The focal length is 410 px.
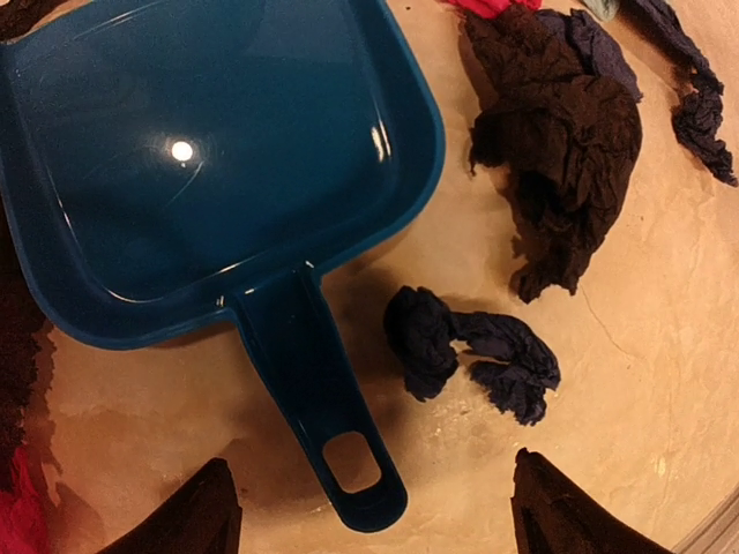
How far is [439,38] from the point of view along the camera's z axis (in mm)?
124

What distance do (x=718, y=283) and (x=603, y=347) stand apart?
104 mm

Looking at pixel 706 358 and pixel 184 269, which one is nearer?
pixel 184 269

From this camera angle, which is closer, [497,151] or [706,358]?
[497,151]

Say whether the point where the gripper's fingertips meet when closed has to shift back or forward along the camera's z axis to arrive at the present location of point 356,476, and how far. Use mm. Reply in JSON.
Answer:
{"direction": "forward", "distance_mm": 25}

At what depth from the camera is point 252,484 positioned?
11.1 cm

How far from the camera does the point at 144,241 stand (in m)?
0.10

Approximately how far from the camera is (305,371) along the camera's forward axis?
0.10 metres

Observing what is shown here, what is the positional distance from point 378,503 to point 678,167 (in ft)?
0.65

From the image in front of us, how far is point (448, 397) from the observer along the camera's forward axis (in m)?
0.13

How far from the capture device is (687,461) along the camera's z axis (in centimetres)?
16.4

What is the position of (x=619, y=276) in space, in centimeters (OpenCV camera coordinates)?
(10.0, -0.1, 14.4)

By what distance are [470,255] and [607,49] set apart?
9.9 cm

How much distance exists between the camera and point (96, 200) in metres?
0.10

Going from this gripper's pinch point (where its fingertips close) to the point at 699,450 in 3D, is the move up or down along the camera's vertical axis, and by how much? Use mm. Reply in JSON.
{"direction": "down", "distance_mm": 49}

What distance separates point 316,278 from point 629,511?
0.19m

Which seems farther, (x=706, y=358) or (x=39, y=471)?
(x=706, y=358)

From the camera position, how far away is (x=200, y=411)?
108 mm

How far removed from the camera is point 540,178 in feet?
0.38

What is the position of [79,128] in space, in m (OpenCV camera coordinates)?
(-0.087, -0.044, 0.094)

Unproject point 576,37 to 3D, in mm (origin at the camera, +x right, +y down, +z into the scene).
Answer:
(74, -86, 116)

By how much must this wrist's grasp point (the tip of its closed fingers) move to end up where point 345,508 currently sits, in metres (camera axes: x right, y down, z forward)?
(-0.008, 0.014, 0.007)

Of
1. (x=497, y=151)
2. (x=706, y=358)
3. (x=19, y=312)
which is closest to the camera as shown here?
(x=19, y=312)

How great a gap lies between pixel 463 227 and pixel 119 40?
0.415ft

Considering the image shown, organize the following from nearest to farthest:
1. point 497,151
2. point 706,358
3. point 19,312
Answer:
point 19,312 < point 497,151 < point 706,358

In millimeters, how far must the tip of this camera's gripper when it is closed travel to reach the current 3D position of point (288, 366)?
36

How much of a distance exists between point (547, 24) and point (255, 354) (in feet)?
0.47
